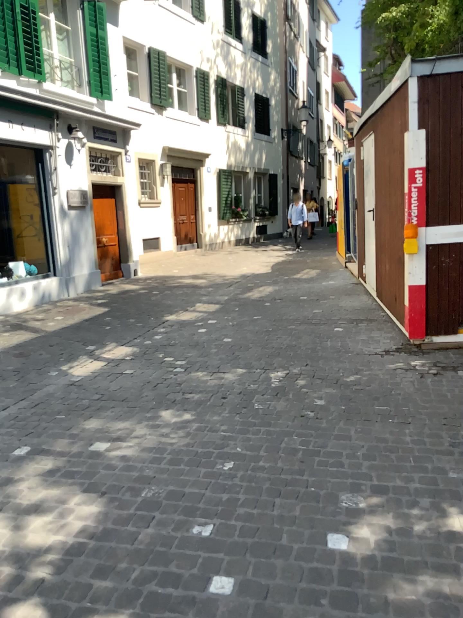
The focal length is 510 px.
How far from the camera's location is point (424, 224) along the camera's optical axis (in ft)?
14.6

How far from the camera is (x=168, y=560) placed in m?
2.08

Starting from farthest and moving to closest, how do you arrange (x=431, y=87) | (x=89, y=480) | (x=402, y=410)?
1. (x=431, y=87)
2. (x=402, y=410)
3. (x=89, y=480)

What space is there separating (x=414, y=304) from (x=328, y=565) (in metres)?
3.10

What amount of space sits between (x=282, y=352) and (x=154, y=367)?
47.1 inches

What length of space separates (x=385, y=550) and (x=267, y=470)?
797 millimetres

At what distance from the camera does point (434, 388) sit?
144 inches

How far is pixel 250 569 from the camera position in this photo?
199cm

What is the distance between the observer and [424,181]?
4.36m

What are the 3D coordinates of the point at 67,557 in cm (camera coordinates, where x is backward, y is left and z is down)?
(-214, 69, 104)

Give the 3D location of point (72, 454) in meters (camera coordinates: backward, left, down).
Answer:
(-3.06, 0.95, 0.87)

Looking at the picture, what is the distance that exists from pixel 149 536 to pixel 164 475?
0.50 m

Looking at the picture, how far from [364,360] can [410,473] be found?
6.30 feet

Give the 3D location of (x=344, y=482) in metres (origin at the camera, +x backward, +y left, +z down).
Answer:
(-2.54, -0.56, 0.87)

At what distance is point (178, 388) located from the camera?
4.06 m

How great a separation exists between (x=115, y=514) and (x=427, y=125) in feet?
12.5

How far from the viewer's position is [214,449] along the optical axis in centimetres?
300

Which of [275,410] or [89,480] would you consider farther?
[275,410]

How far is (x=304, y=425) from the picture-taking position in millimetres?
3242

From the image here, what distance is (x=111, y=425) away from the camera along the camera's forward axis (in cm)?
344

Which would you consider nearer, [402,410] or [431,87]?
[402,410]

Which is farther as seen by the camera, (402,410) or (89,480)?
(402,410)

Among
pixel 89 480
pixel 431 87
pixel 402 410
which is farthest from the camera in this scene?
pixel 431 87
